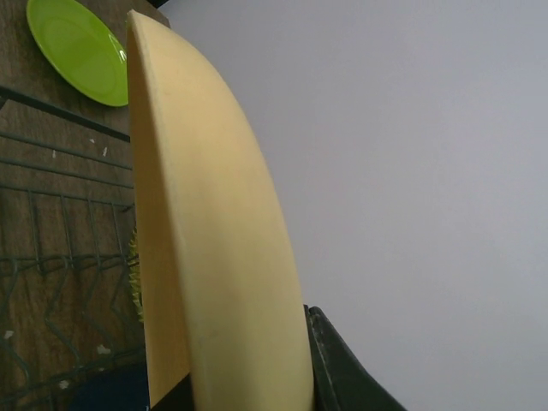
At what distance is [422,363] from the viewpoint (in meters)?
0.465

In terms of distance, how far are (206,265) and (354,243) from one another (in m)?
0.486

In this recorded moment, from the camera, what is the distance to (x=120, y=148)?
1.452ft

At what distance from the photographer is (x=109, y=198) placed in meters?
0.396

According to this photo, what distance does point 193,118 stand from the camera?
0.067m

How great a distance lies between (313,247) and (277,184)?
12.3 cm

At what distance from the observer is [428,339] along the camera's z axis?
0.464 meters

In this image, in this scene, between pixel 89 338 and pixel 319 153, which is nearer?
pixel 89 338

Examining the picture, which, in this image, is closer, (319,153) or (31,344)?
(31,344)

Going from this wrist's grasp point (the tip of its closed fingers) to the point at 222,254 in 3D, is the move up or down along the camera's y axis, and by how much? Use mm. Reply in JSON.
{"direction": "up", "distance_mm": 26}

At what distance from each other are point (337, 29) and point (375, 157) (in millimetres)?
231

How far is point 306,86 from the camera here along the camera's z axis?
0.572m

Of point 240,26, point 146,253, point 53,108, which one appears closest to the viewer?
point 146,253

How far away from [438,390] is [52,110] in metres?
0.547

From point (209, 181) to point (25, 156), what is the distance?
0.350m

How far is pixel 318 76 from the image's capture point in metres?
0.564

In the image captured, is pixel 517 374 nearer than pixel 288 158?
Yes

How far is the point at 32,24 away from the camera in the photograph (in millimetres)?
369

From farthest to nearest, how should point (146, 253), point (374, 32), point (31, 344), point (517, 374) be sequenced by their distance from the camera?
point (374, 32), point (517, 374), point (31, 344), point (146, 253)

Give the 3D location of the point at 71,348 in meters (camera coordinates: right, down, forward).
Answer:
(-0.177, 0.125, 0.290)

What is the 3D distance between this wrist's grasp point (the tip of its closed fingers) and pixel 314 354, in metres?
0.032

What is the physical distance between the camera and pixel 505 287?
433mm

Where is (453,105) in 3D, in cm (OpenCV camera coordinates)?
(26.0, -14.3, 47.6)

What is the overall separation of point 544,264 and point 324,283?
289mm

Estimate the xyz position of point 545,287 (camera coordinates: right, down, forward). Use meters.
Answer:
(0.344, 0.103, 0.416)

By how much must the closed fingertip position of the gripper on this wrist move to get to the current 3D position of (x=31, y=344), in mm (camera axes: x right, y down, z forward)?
(-198, 79, 174)

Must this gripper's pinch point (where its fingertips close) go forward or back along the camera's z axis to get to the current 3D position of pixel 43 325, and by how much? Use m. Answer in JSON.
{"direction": "forward", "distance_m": 0.186}
